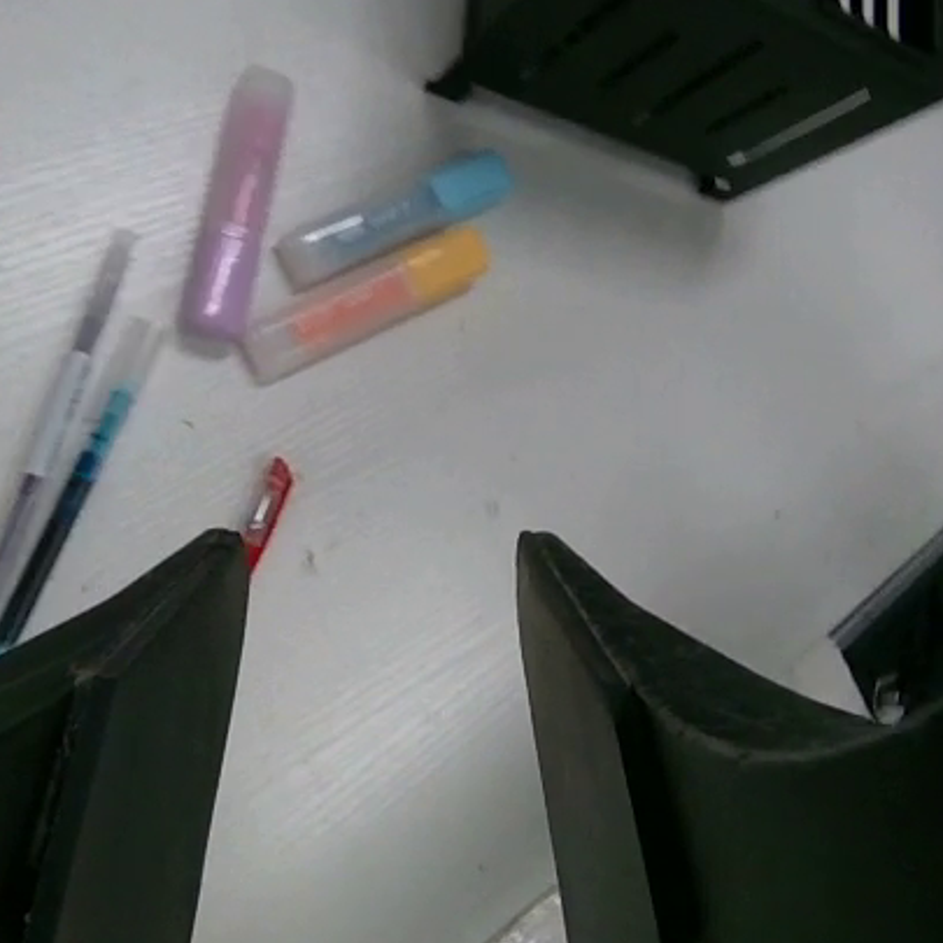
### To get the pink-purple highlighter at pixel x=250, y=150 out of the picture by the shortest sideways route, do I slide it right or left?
left

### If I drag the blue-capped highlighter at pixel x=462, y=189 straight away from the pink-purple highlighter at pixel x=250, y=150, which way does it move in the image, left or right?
right

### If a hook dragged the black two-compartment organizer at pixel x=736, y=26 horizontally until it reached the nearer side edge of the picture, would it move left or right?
right

